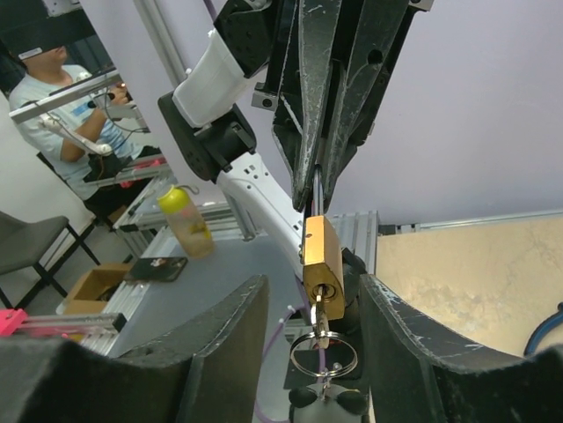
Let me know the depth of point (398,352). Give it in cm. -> That's 7.2 centimeters.
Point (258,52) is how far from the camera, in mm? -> Point (258,52) sits about 341 millimeters away.
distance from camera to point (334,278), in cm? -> It's about 12.9 centimeters away.
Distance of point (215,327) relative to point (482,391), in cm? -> I'd say 6.1 centimeters.
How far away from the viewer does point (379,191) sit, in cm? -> Roughly 79.9 centimeters from the viewpoint.
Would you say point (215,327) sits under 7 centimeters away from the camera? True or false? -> false
